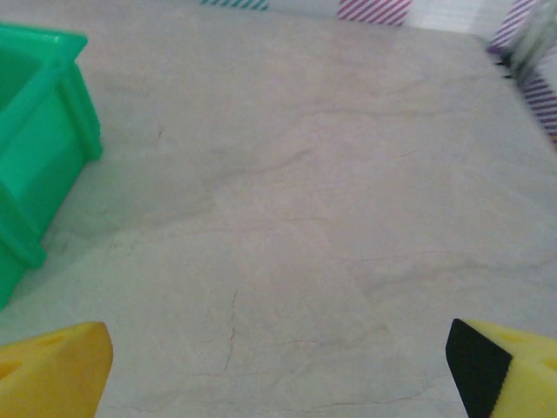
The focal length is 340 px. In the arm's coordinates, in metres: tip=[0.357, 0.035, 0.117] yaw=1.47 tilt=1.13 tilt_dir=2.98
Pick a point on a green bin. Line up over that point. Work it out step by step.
Green bin: at (35, 166)
Spot straight below the gripper: (254, 404)
Offset right in the picture: about -0.129 m
Offset up in the picture: about 0.106 m
Picture right, in the arm's axes = (cos(yaw), sin(yaw)) = (cos(1.47), sin(1.47)) = (0.101, 0.995)
Picture up, in the arm's axes = (-sin(yaw), cos(yaw)) = (-0.995, 0.101)
Move = offset right * picture right + offset up * picture up = -0.129 * (0.101, 0.995) + 0.106 * (-0.995, 0.101) = (-0.118, -0.118) m
Goal = tip + move = (0.357, 0.035) + (-0.118, -0.118) = (0.239, -0.083) m
Length of the move = sqrt((-0.118)^2 + (-0.118)^2) = 0.167 m
Lined up to begin with (within 0.02 m)? 0.167 >= 0.02, so no
